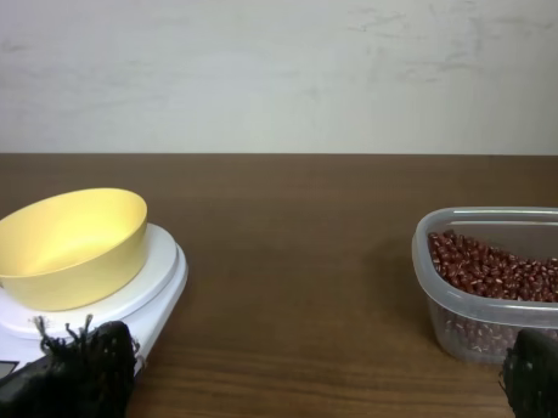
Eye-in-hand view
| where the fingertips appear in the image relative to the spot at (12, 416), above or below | above |
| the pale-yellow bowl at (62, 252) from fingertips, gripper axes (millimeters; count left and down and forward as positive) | (231, 112, 220) |
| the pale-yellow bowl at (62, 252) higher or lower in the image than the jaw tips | higher |
